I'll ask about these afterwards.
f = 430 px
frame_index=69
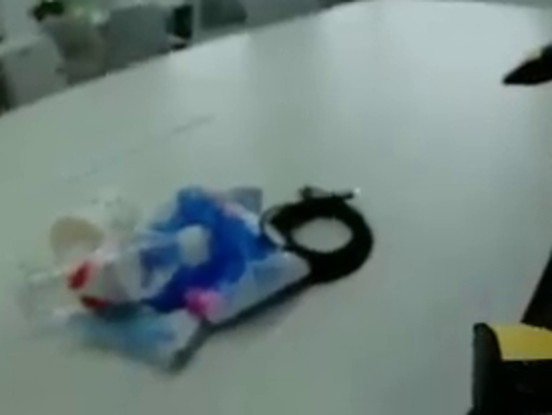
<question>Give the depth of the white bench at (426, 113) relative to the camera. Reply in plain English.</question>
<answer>Looking through the camera, the white bench at (426, 113) is about 25.4 in away.</answer>
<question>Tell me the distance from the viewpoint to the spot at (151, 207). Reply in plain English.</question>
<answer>Looking through the camera, the spot at (151, 207) is about 19.5 in away.</answer>
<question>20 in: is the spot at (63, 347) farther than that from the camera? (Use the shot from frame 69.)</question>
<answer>no</answer>
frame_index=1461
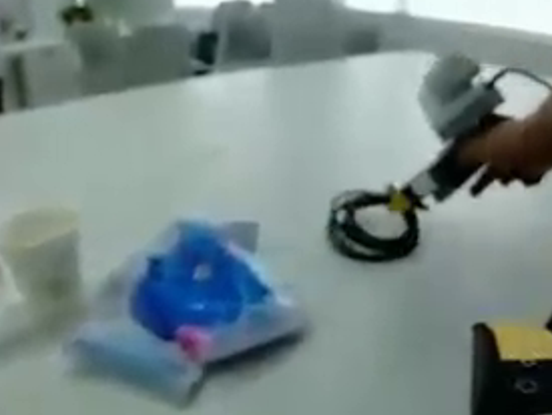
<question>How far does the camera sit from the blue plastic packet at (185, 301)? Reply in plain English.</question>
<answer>The range from the camera to the blue plastic packet at (185, 301) is 13.6 in.</answer>
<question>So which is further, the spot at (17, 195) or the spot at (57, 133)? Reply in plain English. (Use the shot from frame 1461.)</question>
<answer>Comparing how far the spot at (17, 195) and the spot at (57, 133) are from the camera, the farther is the spot at (57, 133).</answer>
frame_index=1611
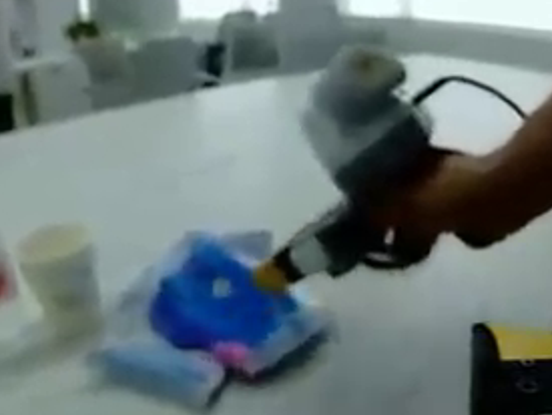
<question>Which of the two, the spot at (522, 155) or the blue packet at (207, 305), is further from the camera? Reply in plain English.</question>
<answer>Of the spot at (522, 155) and the blue packet at (207, 305), the one farther from the camera is the blue packet at (207, 305).</answer>
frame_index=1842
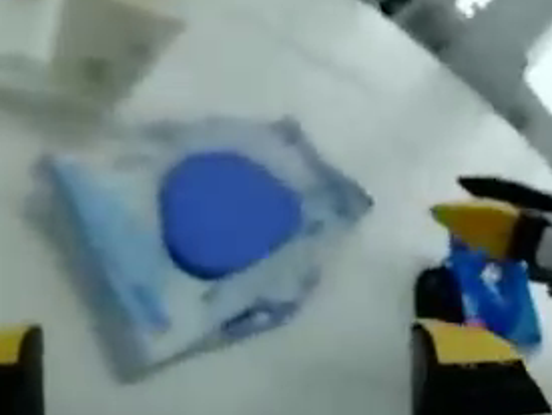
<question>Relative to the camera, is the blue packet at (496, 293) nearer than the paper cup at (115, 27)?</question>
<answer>no</answer>
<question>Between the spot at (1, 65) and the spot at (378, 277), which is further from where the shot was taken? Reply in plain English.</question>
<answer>Looking at the spot at (378, 277) and the spot at (1, 65), the one further back is the spot at (378, 277).</answer>
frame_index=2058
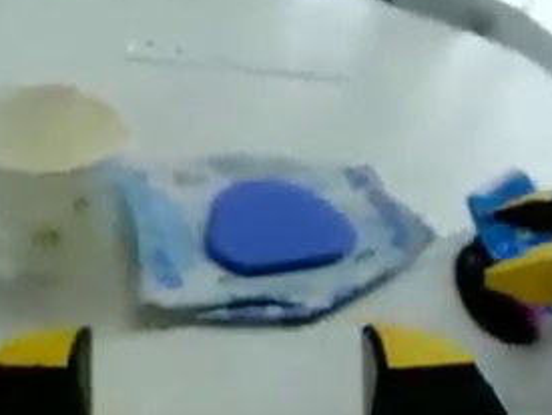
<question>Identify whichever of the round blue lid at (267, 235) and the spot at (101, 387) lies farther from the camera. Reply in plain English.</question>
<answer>When the round blue lid at (267, 235) and the spot at (101, 387) are compared by camera distance, the farther is the round blue lid at (267, 235).</answer>
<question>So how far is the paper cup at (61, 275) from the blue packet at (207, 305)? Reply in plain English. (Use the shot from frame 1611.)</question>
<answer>In the real scene, the paper cup at (61, 275) and the blue packet at (207, 305) are separated by 4.9 in, point to point.</answer>
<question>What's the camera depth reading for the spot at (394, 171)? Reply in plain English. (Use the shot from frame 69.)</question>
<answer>The spot at (394, 171) has a depth from the camera of 19.9 in.</answer>
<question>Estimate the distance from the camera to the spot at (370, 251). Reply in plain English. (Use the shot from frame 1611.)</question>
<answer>The range from the camera to the spot at (370, 251) is 10.1 in.</answer>
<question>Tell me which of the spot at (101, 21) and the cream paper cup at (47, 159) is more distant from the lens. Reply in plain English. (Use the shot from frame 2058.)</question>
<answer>Of the spot at (101, 21) and the cream paper cup at (47, 159), the more distant from the viewpoint is the spot at (101, 21).</answer>
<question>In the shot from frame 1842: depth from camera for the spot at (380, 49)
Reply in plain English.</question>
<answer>The spot at (380, 49) sits 31.4 in from the camera.</answer>
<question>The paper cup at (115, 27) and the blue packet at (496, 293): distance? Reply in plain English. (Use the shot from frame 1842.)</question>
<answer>Straight-line distance, the paper cup at (115, 27) to the blue packet at (496, 293): 14.0 in.</answer>
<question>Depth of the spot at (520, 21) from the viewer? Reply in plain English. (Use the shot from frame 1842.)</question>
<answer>The range from the camera to the spot at (520, 21) is 100.9 in.</answer>
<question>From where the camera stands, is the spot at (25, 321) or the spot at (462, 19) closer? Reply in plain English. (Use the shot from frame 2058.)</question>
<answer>Of the spot at (25, 321) and the spot at (462, 19), the one in front from the camera's view is the spot at (25, 321).</answer>
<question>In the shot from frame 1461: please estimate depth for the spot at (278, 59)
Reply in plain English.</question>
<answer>The range from the camera to the spot at (278, 59) is 63.9 in.</answer>
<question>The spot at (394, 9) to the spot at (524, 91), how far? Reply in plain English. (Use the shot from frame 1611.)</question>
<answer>Straight-line distance, the spot at (394, 9) to the spot at (524, 91): 66.8 in.</answer>
